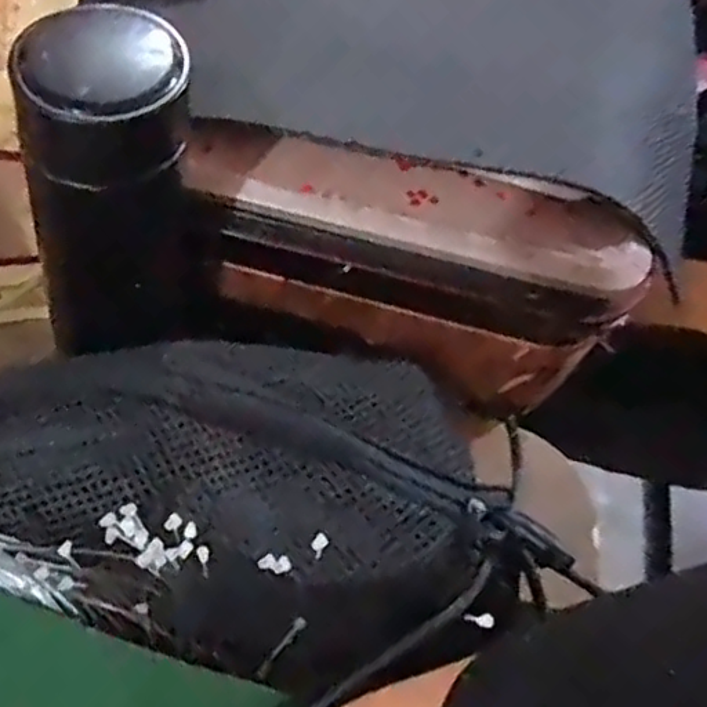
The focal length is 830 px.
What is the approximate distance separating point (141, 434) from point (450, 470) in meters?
0.124

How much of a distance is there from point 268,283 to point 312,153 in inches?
2.94

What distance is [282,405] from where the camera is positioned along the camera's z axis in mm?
337

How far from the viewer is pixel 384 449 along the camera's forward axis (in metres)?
0.344

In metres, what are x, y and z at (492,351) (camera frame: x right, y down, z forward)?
(0.066, -0.003, 0.436)

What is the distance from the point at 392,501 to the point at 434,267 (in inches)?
4.54

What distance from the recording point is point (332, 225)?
0.383 m

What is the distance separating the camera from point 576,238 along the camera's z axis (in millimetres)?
399

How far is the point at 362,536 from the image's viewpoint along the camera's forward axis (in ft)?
1.082

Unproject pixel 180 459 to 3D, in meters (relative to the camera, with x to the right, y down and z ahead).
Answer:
(-0.067, 0.040, 0.319)

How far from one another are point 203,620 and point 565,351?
8.44 inches

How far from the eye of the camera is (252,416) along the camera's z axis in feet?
1.087

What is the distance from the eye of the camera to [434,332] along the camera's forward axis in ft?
1.411

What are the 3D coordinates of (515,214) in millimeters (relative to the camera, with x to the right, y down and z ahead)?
(73, -65, 396)

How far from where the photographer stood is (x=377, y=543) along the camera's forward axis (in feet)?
1.083

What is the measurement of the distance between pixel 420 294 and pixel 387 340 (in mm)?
43

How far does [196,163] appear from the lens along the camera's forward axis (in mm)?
375
